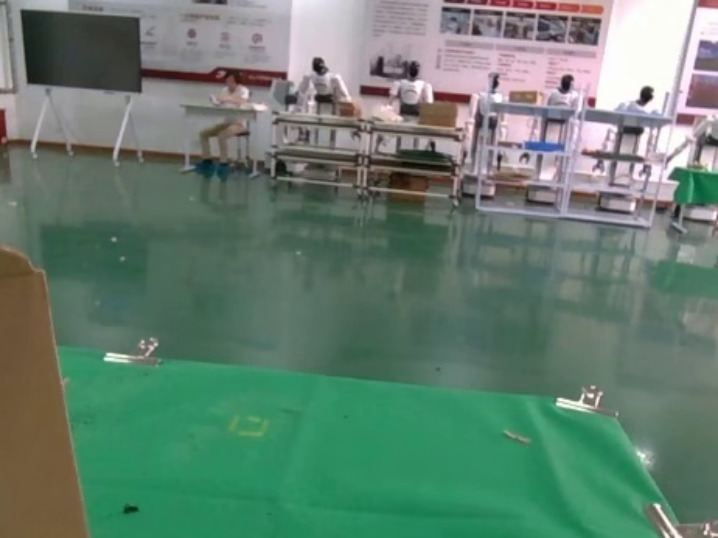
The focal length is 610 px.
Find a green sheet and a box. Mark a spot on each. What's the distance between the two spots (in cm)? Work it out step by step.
Green sheet: pixel (370, 526), depth ≈ 52.3 cm
Box: pixel (435, 114), depth ≈ 621.9 cm
Difference across the image ≈ 222.3 cm
Depth difference = 621.9 − 52.3 = 569.6 cm
Total distance = √(difference across the image² + depth difference²) = √(222.3² + 569.6²) = 611.4 cm
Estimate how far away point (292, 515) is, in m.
0.528
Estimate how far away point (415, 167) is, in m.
6.234
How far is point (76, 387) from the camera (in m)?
0.722
